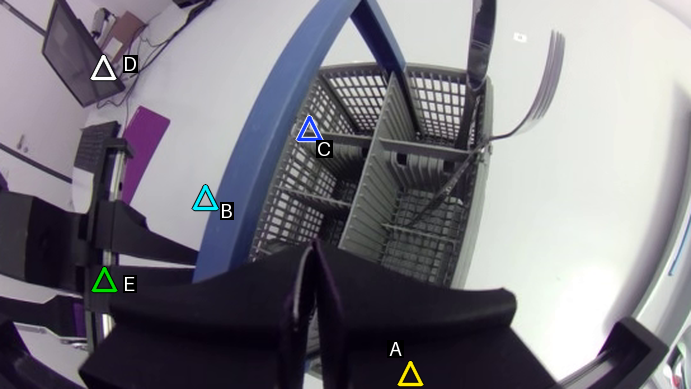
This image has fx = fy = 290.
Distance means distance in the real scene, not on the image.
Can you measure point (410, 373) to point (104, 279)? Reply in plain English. Point (104, 279) lies at a distance from point (410, 373) of about 6.6 inches.
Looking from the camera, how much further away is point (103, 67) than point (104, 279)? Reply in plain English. Point (103, 67) is more remote from the camera than point (104, 279) by 16.2 inches.
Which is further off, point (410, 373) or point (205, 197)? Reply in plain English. Of point (410, 373) and point (205, 197), the one sitting further away is point (205, 197).
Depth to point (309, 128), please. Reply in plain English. Point (309, 128) appears at a camera distance of 9.7 inches.
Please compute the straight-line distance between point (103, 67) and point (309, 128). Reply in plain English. The real-world distance between point (103, 67) and point (309, 128) is approximately 29.3 inches.
